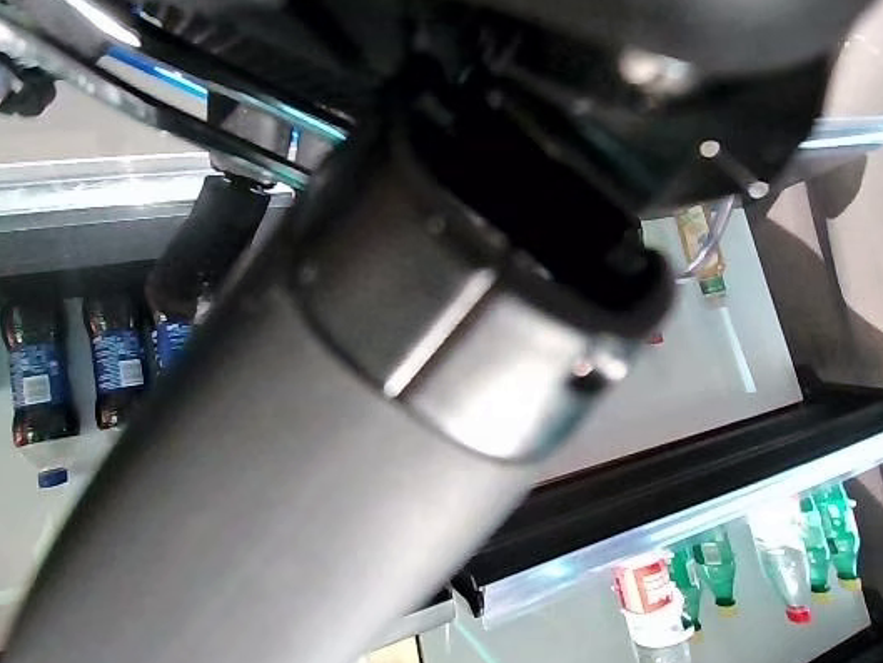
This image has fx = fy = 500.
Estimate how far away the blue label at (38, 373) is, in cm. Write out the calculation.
Physical size ≈ 7.0 cm
Opposite edges: (36, 344), (41, 403)
Size in the image = √((41 - 36)² + (403 - 344)²) = 59 px
Depth = focal length · physical size / size in the image = 500 · 7.0 / 59 = 59.3 cm
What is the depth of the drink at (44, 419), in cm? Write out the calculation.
Physical size ≈ 21.6 cm
Opposite edges: (32, 305), (52, 485)
Size in the image = √((52 - 32)² + (485 - 305)²) = 181 px
Depth = focal length · physical size / size in the image = 500 · 21.6 / 181 = 59.7 cm
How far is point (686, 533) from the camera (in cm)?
51.1
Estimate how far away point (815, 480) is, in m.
0.570
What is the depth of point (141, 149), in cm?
43.7
